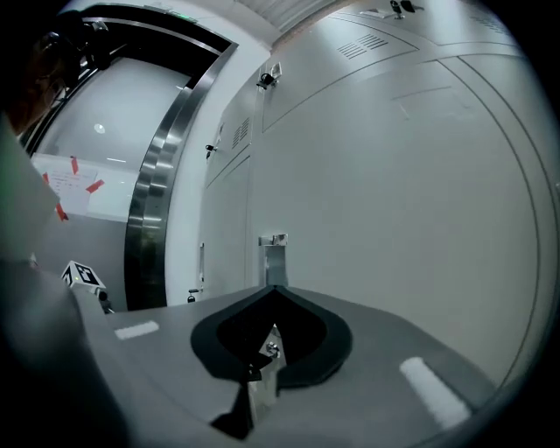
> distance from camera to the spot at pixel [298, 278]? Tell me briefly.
I'd estimate 11.6 cm.
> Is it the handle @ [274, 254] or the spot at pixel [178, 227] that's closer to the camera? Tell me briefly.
That's the handle @ [274, 254].
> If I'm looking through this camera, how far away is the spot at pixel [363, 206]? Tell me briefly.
Estimated at 8.7 cm.
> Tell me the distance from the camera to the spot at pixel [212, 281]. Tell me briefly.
Depth: 26.8 cm.
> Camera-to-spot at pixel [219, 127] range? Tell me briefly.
It's about 46.8 cm away.
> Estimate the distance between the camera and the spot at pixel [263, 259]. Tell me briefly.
I'd say 15.3 cm.
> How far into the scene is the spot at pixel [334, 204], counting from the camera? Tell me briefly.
10.4 cm.
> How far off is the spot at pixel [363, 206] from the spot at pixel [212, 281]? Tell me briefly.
approx 31.7 cm
